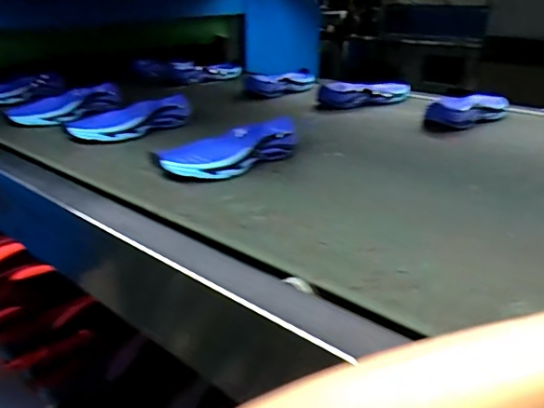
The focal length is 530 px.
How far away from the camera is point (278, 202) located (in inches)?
21.59

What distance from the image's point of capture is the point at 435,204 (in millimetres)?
544

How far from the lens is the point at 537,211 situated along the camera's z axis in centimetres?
52.3

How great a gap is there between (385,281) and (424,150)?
35.4cm

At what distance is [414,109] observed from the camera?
3.005 feet

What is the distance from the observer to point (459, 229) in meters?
0.490

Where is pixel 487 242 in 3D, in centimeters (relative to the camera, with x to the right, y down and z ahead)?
(19.1, 3.4, 46.6)

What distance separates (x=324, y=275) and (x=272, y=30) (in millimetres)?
1052

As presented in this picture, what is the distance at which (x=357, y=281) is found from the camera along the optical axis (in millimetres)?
409

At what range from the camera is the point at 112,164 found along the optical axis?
0.642 meters

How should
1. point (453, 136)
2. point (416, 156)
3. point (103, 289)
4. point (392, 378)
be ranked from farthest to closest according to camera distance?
point (103, 289)
point (453, 136)
point (416, 156)
point (392, 378)

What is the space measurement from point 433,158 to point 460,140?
98 mm

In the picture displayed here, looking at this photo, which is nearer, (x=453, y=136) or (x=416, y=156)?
(x=416, y=156)

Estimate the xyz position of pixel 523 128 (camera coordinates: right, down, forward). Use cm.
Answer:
(37.9, -11.4, 79.3)

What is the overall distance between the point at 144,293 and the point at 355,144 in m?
0.580

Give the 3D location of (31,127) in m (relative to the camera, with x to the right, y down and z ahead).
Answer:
(-0.362, -0.116, 0.788)

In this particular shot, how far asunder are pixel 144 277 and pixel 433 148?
0.645m

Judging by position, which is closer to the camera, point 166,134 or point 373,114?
point 166,134

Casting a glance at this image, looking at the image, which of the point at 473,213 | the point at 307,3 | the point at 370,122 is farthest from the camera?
the point at 307,3

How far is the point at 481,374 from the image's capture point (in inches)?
9.07

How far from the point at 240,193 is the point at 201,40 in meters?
0.793

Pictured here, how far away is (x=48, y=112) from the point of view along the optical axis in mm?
819
